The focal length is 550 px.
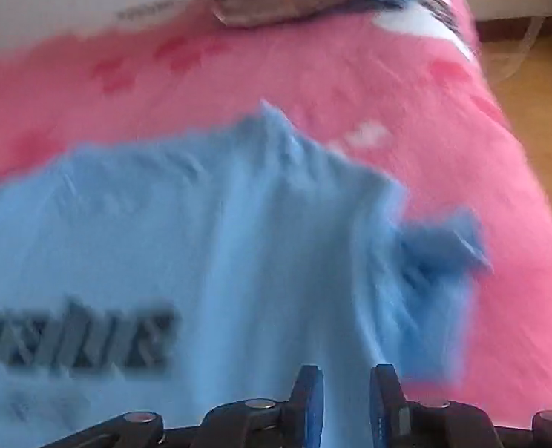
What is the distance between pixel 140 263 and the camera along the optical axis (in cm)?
37.6

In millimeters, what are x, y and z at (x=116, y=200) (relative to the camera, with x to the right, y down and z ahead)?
(-130, -19, 435)

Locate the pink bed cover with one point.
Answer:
[278,87]

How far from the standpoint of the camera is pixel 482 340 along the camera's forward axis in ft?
0.91

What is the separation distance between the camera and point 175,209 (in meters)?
0.40

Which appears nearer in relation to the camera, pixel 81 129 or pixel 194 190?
pixel 194 190

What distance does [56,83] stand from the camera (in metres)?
0.68

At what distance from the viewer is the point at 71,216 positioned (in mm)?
441

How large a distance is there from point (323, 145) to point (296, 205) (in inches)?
3.23

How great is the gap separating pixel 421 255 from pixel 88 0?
1.49 meters

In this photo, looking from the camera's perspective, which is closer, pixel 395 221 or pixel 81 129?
pixel 395 221

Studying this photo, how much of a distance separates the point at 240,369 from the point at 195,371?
2.8cm

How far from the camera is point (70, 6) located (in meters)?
1.48

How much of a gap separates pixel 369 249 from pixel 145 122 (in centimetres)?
31.3

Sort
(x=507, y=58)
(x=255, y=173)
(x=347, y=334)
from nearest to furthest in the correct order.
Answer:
1. (x=347, y=334)
2. (x=255, y=173)
3. (x=507, y=58)

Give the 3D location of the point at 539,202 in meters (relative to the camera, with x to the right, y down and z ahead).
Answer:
(0.183, -0.016, 0.355)

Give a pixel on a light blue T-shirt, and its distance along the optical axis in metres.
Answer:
(115, 258), 0.388 metres

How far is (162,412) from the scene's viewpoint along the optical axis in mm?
289

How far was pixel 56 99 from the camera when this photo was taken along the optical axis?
2.116ft
